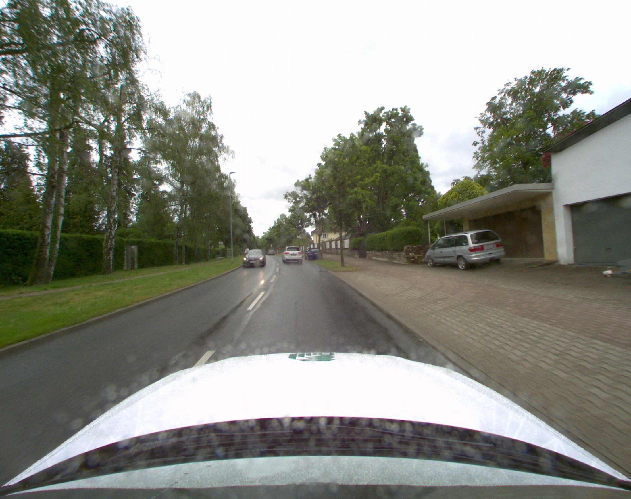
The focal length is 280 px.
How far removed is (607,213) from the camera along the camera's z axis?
969cm

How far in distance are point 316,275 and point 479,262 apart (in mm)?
8202

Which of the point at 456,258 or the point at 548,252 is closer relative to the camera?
the point at 548,252

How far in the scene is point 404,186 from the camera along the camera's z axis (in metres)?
32.4

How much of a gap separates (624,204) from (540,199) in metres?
2.76

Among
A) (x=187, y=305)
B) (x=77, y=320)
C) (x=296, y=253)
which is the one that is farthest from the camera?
(x=296, y=253)

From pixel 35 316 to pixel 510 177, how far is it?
38006 millimetres

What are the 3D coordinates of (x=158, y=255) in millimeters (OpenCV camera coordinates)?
(-15509, 583, 26961)

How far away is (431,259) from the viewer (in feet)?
52.8

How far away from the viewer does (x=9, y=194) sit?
3105cm

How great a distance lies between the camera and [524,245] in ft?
43.3

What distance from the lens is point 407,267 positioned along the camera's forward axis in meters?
15.7

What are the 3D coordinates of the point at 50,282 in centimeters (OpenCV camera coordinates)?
(-1201, 149, 1226)

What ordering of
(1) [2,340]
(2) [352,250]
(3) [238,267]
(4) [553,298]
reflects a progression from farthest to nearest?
(2) [352,250] → (3) [238,267] → (4) [553,298] → (1) [2,340]

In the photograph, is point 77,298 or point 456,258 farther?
point 456,258

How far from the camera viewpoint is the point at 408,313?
20.1 feet

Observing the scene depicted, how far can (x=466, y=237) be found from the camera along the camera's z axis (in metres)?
13.1

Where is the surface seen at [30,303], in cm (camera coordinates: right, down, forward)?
(-727, 137, 690)

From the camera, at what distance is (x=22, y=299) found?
7.50m

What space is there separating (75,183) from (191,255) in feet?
73.3

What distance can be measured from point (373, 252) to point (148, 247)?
20.8m

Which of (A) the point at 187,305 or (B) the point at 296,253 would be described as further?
(B) the point at 296,253

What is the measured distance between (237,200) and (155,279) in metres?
32.1
